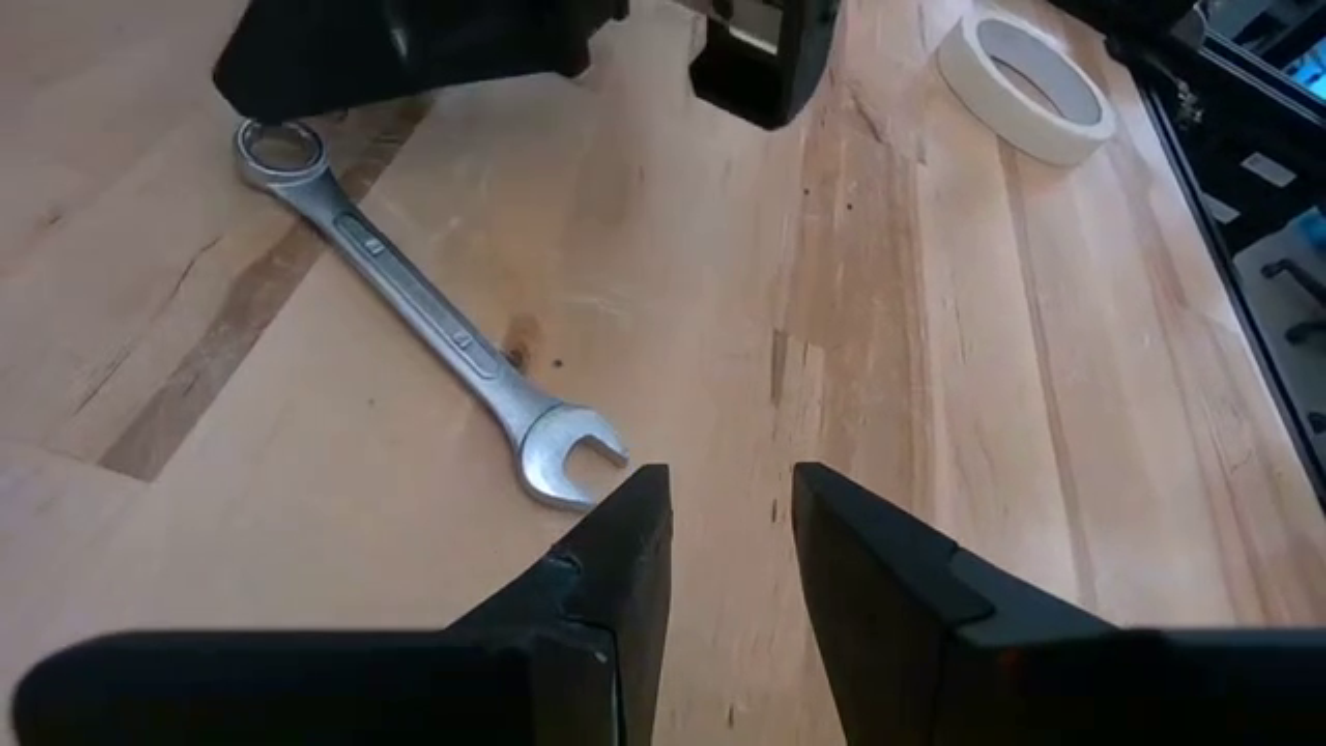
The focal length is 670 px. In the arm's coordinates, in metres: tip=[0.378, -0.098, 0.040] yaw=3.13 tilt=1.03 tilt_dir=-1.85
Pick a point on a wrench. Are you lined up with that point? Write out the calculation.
Wrench: pixel (423, 324)
Spot straight below the gripper: (631, 583)
Error right in the picture ≈ -0.055 m
Error up in the picture ≈ 0.052 m
Picture right, in the arm's axes = (cos(yaw), sin(yaw)) = (cos(3.13), sin(3.13)) = (-1.000, 0.012)
Picture up, in the arm's axes = (-sin(yaw), cos(yaw)) = (-0.012, -1.000)
Move = error right × picture right + error up × picture up = -0.055 × (-1.000, 0.012) + 0.052 × (-0.012, -1.000) = (0.054, -0.053) m
Goal = tip + move = (0.378, -0.098) + (0.054, -0.053) = (0.432, -0.151) m
Length of the move = √(0.054² + (-0.053)²) = 0.076 m
Lined up (within 0.02 m)? 0.076 ≥ 0.02, so no
